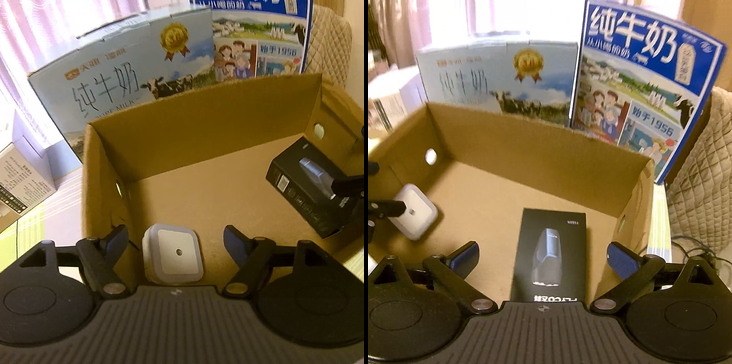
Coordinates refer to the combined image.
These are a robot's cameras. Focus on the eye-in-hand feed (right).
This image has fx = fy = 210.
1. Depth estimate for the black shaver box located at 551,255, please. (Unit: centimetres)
~22.0 centimetres
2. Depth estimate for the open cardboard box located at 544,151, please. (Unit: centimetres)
~26.2 centimetres
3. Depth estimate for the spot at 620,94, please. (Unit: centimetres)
~31.2 centimetres
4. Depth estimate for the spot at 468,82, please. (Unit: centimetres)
~30.7 centimetres
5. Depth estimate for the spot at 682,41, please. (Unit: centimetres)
~18.6 centimetres
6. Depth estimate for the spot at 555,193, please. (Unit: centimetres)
~31.8 centimetres
